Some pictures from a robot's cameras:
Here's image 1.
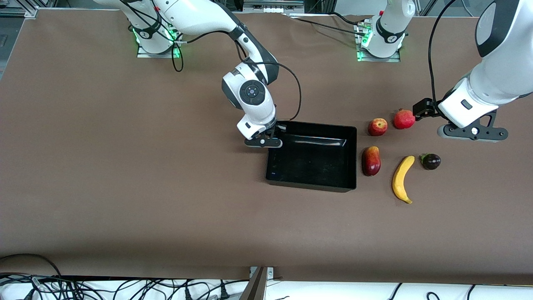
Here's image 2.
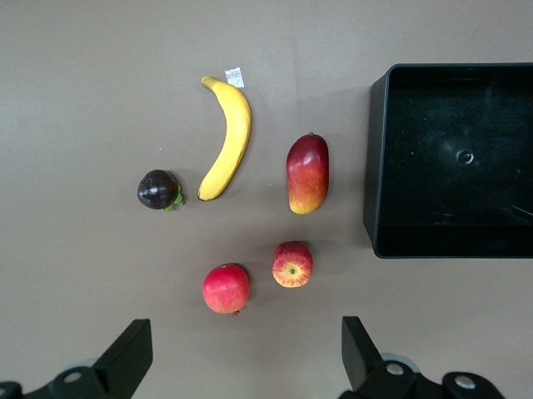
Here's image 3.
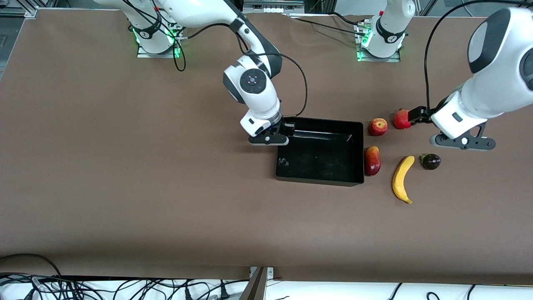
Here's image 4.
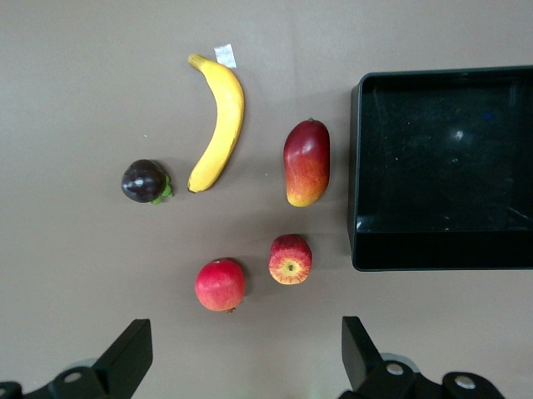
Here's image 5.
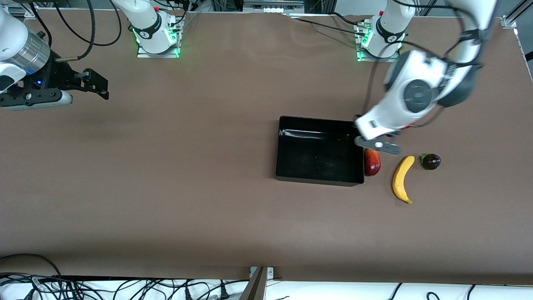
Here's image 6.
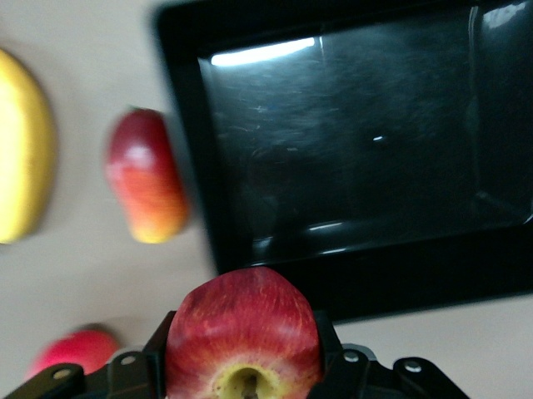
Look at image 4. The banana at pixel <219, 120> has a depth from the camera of 43 cm.
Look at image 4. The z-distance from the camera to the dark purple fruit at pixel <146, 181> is 45 cm.
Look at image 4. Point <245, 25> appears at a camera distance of 42 cm.
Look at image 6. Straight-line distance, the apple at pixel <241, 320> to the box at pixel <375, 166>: 23 cm.
